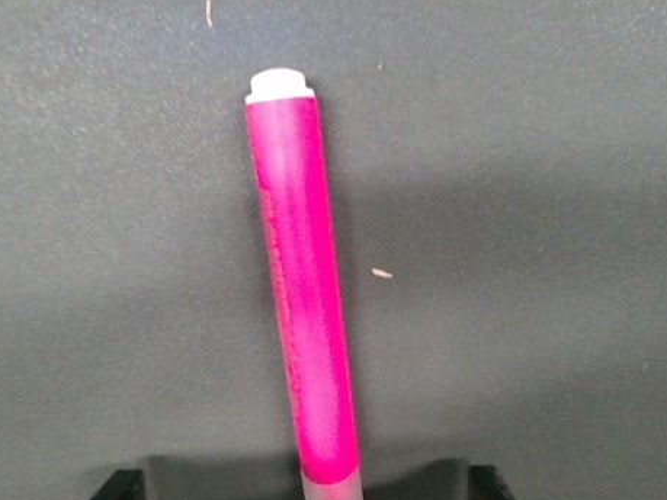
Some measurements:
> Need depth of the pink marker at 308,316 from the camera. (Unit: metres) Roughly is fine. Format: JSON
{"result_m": 0.13}
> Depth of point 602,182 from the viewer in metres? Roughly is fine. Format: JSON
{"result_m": 0.14}
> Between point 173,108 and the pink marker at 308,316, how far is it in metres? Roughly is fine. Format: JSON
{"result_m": 0.06}
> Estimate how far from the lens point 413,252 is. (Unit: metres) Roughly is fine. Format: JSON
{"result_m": 0.14}
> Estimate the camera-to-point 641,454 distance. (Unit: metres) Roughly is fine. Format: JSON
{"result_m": 0.15}
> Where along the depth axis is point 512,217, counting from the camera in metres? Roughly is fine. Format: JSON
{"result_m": 0.14}
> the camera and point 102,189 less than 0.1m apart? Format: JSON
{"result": false}
